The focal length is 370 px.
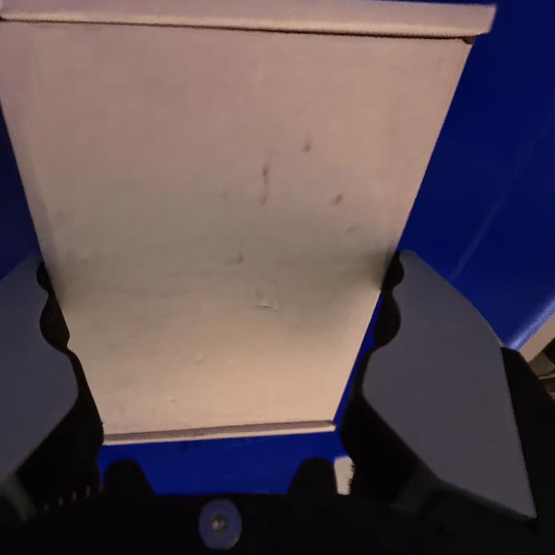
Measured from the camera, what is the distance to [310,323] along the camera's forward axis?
0.133 m

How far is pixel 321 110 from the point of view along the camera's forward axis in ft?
0.303

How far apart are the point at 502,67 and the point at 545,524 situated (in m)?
0.103

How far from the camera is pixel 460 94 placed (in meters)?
0.119

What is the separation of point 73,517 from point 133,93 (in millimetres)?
81

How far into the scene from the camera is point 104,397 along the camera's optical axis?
13.4 cm

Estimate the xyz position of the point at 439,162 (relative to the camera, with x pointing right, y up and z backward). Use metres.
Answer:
(0.052, 0.039, -0.132)

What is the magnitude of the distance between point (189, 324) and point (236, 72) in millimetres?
76

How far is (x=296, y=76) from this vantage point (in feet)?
0.283

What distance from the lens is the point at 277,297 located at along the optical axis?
0.403ft

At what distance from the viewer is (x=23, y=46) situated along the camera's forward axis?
0.069 m

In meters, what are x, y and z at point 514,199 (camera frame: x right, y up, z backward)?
(0.063, 0.022, -0.113)

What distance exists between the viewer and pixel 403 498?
6.9cm

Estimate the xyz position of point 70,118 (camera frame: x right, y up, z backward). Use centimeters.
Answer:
(-4.8, 3.7, -7.9)

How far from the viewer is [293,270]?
118 millimetres
